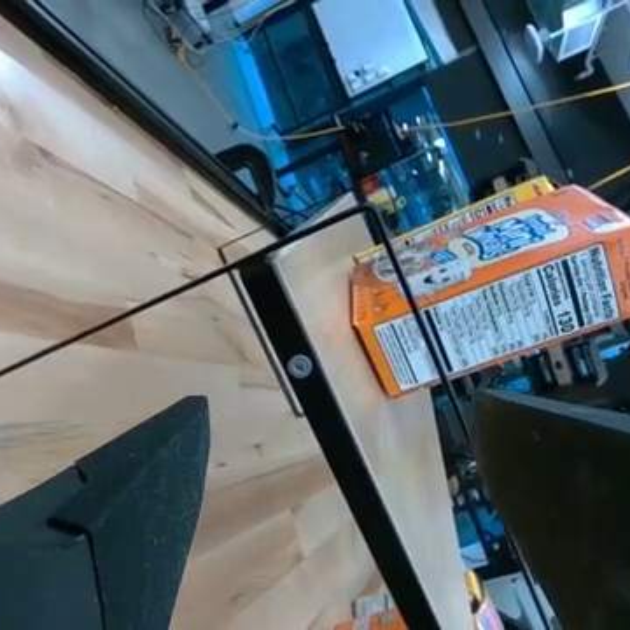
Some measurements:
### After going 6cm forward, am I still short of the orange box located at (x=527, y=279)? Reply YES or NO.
YES

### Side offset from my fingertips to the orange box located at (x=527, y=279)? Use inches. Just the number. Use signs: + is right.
+3.3

